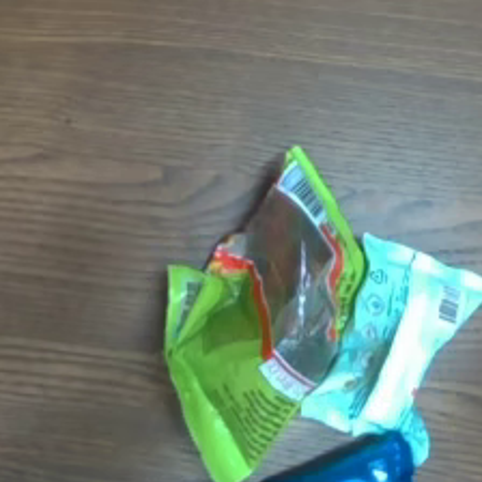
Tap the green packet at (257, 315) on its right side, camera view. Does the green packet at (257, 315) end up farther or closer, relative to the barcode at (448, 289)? Farther
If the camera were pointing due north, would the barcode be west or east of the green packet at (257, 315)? East
